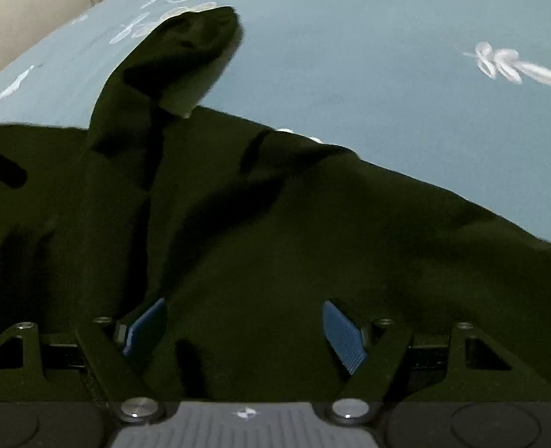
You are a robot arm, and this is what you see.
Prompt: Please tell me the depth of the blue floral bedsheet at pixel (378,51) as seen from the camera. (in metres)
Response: 0.347m

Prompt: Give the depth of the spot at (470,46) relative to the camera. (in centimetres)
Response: 32.7cm

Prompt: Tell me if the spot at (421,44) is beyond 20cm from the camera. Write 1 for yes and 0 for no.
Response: 1

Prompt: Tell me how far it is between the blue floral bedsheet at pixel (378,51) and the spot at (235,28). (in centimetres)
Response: 21.5cm

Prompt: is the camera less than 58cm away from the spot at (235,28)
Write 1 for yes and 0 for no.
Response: 1

